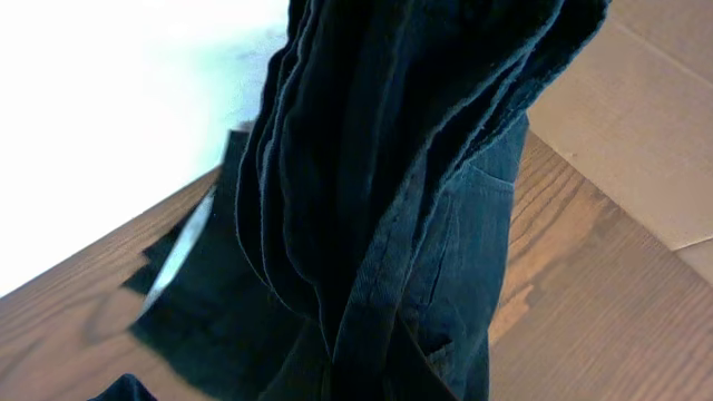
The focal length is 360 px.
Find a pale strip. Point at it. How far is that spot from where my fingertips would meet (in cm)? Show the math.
Where the fingertips would meet: at (352, 331), depth: about 9.5 cm
Pale strip: at (184, 245), depth: about 39.7 cm
Forward = object depth - fingertip depth = 39.7 - 9.5 = 30.2 cm
Right of the fingertips: about -18.6 cm
Down from the fingertips: about 1.7 cm
Distance = sqrt(forward^2 + right^2 + down^2) = sqrt(30.2^2 + (-18.6)^2 + 1.7^2) = 35.5 cm
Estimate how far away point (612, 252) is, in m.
0.410
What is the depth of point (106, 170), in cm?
34.0
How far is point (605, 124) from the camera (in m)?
0.387
